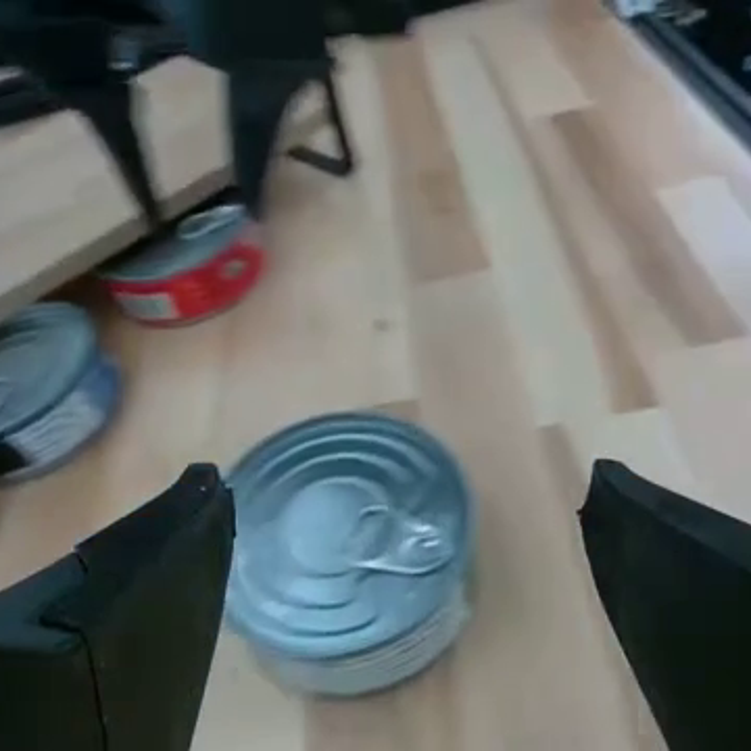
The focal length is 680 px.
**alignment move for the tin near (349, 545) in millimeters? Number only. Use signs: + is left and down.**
9, 57

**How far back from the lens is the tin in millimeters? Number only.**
198

